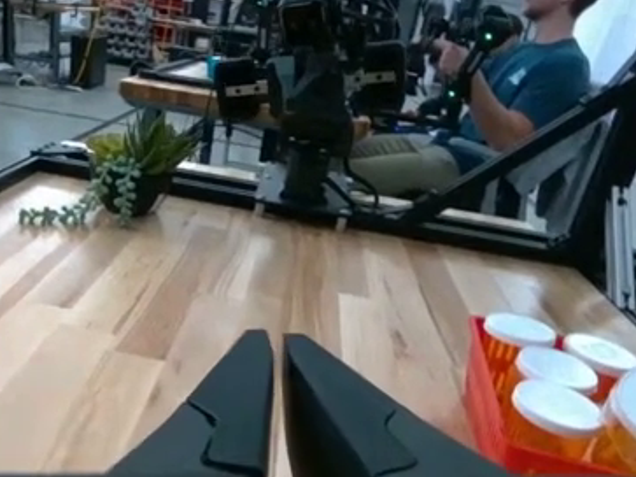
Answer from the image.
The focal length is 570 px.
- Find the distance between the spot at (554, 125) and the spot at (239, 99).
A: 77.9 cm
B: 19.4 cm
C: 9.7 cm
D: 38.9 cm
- D
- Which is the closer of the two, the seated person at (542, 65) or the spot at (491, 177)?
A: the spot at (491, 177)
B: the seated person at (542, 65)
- A
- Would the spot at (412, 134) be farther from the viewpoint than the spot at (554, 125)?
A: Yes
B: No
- A
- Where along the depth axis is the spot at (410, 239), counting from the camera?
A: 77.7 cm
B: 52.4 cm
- A
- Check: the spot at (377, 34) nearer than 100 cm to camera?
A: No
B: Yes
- B
